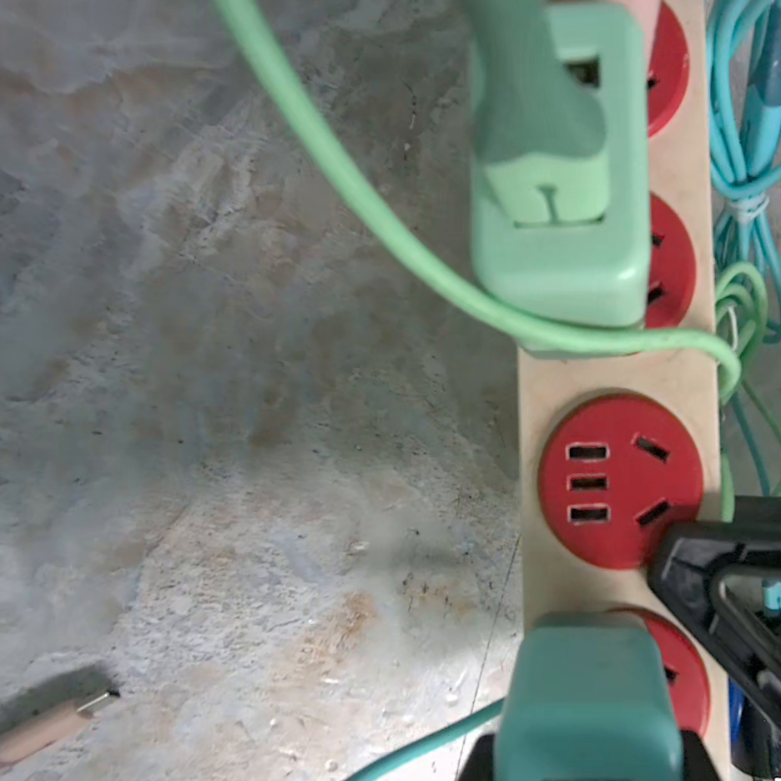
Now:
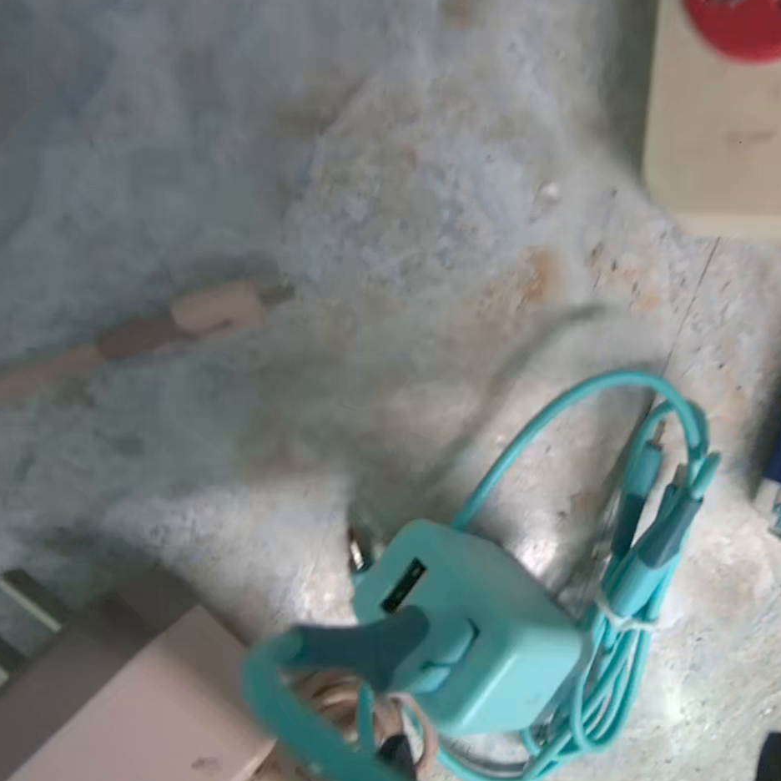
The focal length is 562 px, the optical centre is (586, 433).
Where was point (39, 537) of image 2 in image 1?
out of view
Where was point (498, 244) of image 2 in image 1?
[315, 600]
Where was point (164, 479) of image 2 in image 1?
out of view
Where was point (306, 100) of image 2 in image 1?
[134, 535]
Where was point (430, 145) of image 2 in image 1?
[247, 540]
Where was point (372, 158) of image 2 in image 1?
[194, 562]
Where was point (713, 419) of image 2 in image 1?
hidden
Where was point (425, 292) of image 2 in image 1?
[248, 656]
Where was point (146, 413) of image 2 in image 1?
out of view
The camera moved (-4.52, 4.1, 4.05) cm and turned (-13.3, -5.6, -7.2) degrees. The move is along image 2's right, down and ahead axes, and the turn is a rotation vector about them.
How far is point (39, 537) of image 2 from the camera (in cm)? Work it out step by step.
Match in image 1: out of view, so can't triangulate
Depth by eye ≈ 12.0 cm
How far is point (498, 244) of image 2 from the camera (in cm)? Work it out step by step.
Match in image 1: (315, 600)
Lens distortion: small, but non-square pixels can throw off triangulation
Depth by eye ≈ 14.2 cm
